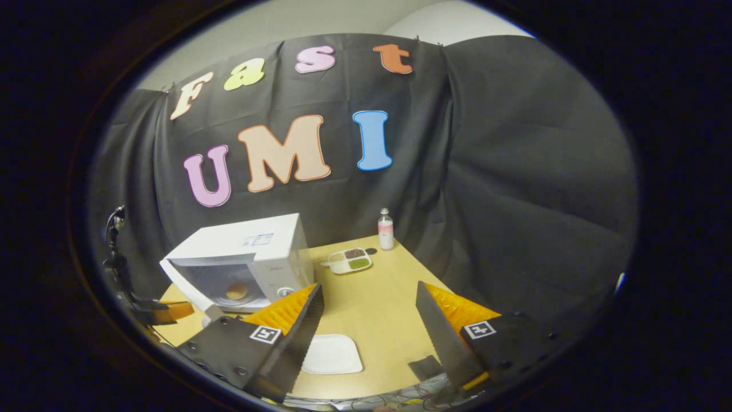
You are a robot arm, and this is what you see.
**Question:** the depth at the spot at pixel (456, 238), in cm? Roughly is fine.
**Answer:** About 92cm from the camera.

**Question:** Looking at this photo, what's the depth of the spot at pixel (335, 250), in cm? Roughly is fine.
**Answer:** Roughly 79cm from the viewpoint.

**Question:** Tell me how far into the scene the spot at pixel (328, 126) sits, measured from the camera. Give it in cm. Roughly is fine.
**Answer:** Somewhere near 66cm.

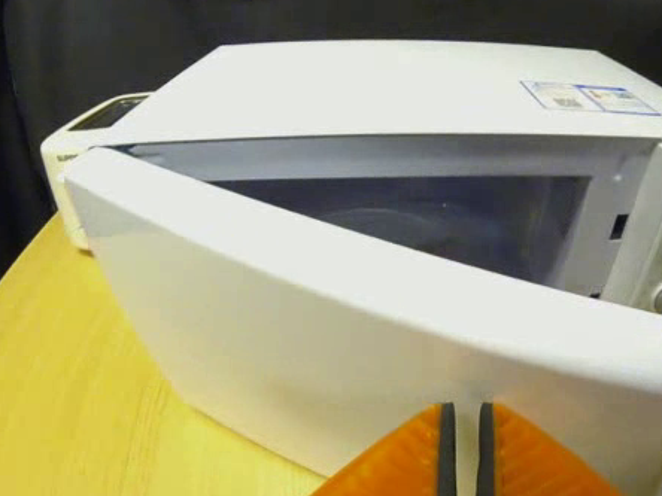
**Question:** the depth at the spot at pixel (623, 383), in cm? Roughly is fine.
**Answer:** About 11cm from the camera.

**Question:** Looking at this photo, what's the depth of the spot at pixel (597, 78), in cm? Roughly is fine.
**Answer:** Roughly 30cm from the viewpoint.

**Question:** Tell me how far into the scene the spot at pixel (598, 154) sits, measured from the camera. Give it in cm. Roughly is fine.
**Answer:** Somewhere near 22cm.

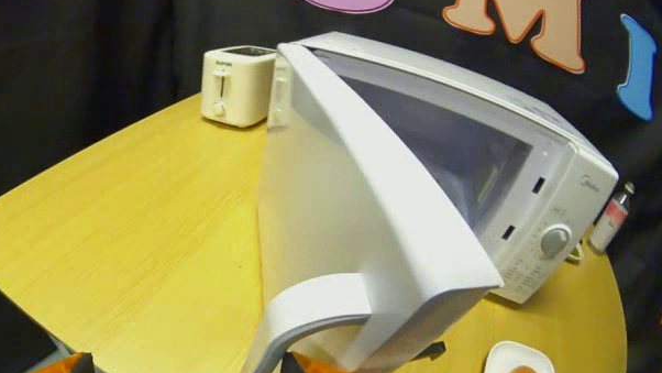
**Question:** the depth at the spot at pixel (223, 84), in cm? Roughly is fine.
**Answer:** About 62cm from the camera.

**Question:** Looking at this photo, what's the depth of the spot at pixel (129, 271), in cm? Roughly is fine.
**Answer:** Roughly 32cm from the viewpoint.

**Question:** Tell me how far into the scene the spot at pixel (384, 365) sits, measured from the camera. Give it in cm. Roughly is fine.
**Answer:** Somewhere near 13cm.

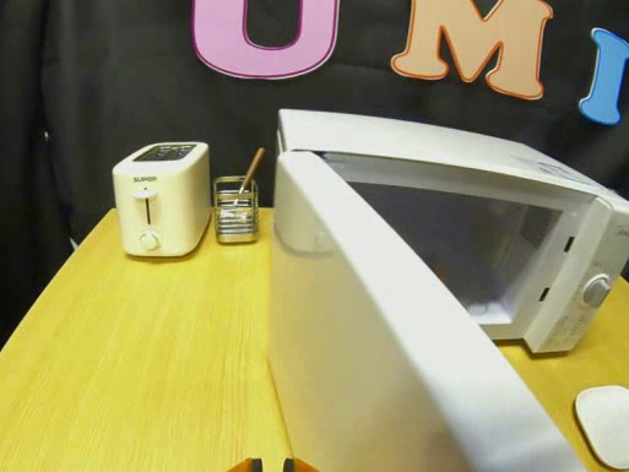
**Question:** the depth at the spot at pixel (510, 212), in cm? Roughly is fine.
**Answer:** About 45cm from the camera.

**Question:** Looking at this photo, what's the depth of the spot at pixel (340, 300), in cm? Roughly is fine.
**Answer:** Roughly 18cm from the viewpoint.

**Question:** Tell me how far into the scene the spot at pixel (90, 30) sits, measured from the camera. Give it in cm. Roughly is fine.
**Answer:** Somewhere near 59cm.

